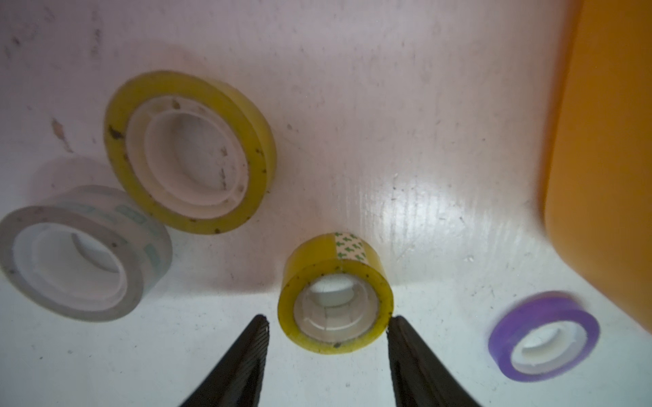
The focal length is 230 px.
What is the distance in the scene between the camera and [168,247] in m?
0.097

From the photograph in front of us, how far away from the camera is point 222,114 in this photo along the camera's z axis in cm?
6.5

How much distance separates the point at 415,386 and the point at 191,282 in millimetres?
98

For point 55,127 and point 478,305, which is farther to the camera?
point 478,305

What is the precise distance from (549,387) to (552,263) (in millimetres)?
100

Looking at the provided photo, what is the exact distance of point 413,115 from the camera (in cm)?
8.3

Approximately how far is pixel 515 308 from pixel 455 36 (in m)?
0.127

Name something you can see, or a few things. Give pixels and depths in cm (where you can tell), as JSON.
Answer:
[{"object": "worktop", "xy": [423, 141], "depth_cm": 8.6}, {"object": "small yellowish transparent tape", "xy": [318, 267]}]

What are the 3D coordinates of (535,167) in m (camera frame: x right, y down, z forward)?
(0.084, -0.013, 0.092)

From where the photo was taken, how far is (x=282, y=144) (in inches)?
3.34

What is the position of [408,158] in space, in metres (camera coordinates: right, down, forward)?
(0.032, -0.015, 0.088)

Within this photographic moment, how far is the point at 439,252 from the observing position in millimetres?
105

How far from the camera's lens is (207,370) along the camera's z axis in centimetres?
12.8

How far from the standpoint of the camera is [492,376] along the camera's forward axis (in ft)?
0.463

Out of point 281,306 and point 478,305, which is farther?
point 478,305

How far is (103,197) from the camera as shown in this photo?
8.4cm

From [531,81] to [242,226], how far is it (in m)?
0.120

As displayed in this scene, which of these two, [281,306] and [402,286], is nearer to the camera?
[281,306]
